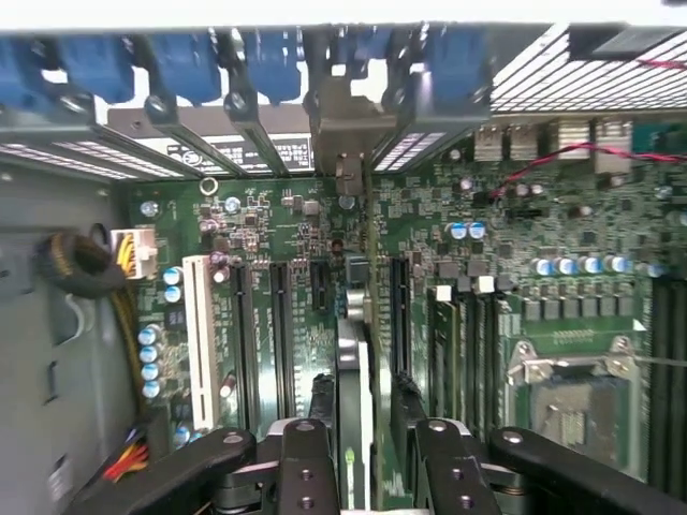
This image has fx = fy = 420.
Depth to the surface at [385, 158], please. Answer: I'd estimate 169 mm.
need distance the surface at [253, 141] to the gpu at [351, 355] Answer: ~83 mm
Judging from the image, how far is the surface at [528, 346] from the surface at [600, 37]? Answer: Roughly 179 mm.
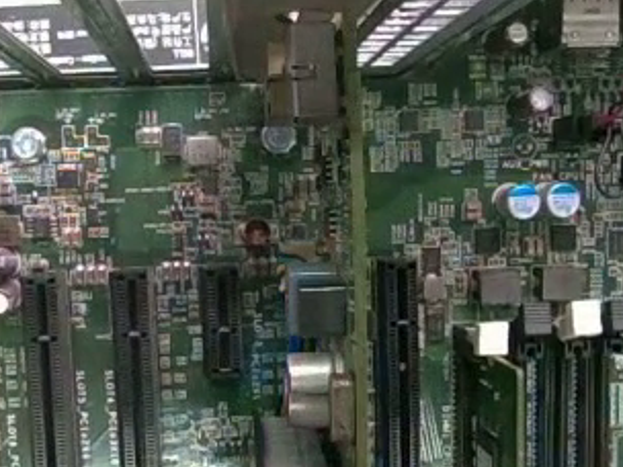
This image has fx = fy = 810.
Depth to the green motherboard at [134, 236], please. Answer: I'd estimate 188 mm.
need distance the green motherboard at [134, 236] to the surface at [37, 351] Answer: ~35 mm
Judging from the image, how far is the surface at [527, 15] from the surface at [210, 371]? Answer: Roughly 107 mm.
